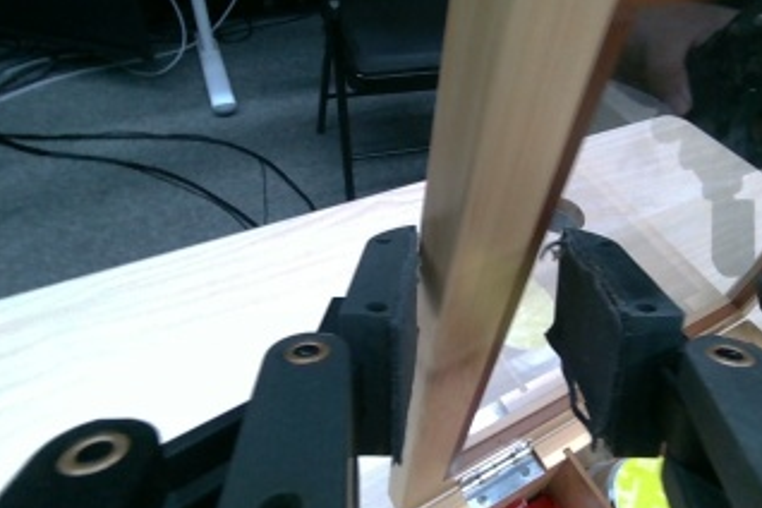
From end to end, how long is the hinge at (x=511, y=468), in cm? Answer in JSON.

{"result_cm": 3.7}

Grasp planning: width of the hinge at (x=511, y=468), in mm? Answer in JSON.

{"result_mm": 17}

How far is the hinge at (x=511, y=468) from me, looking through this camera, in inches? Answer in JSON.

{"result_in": 9.0}

